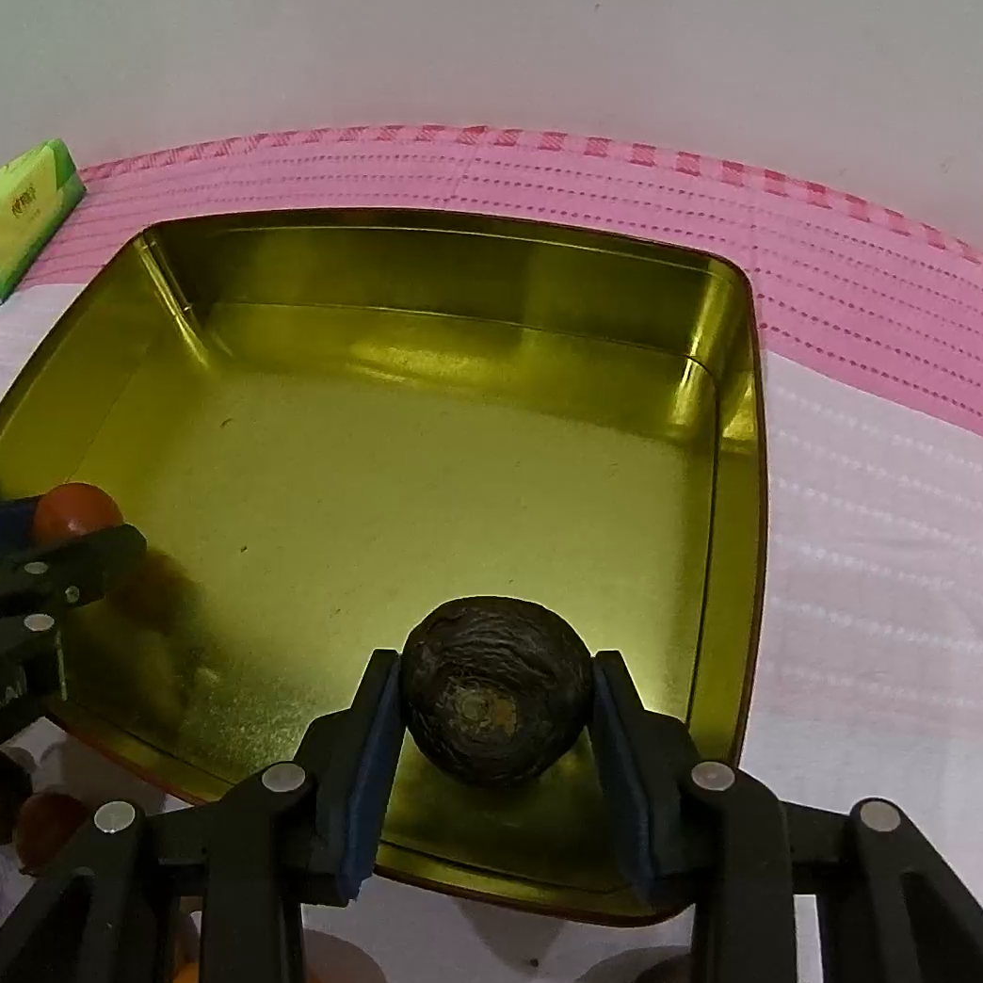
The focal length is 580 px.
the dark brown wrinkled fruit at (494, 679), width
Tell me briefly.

Maybe 3.6 cm.

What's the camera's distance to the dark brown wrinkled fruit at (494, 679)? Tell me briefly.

It's roughly 10.2 cm from the lens.

